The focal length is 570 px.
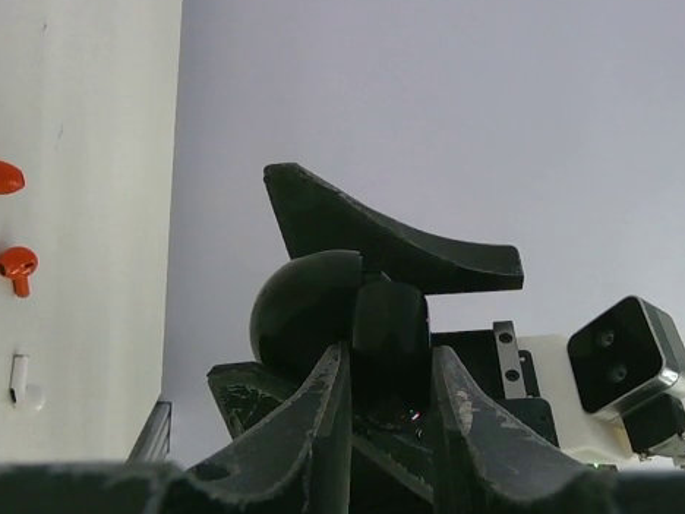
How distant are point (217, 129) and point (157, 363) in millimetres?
306

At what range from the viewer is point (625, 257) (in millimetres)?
854

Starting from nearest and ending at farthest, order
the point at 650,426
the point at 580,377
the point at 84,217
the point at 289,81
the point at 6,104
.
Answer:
1. the point at 650,426
2. the point at 580,377
3. the point at 6,104
4. the point at 84,217
5. the point at 289,81

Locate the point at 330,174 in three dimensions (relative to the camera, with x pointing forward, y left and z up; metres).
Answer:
(0.788, 0.015, 0.111)

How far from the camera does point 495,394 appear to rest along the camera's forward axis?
23.2 cm

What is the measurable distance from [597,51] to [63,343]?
0.763 meters

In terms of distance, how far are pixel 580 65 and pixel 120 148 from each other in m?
0.632

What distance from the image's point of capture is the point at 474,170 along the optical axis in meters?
0.805

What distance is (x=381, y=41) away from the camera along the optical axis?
762mm

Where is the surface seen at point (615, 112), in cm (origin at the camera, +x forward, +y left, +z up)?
(80.8, -40.0, 21.3)

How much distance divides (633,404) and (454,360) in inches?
5.00

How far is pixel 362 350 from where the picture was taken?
5.14 inches

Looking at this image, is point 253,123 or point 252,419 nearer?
point 252,419

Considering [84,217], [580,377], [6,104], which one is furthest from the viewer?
[84,217]

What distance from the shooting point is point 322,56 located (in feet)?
2.488

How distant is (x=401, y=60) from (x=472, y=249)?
57.7 cm

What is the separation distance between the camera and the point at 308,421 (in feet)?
0.310

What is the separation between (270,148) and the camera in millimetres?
774

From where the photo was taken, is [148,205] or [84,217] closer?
[84,217]

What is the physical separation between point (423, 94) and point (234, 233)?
31.8 centimetres

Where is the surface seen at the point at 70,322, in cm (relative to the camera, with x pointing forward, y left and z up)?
(38.3, 17.4, -4.3)

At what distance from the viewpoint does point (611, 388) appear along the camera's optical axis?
0.218 metres
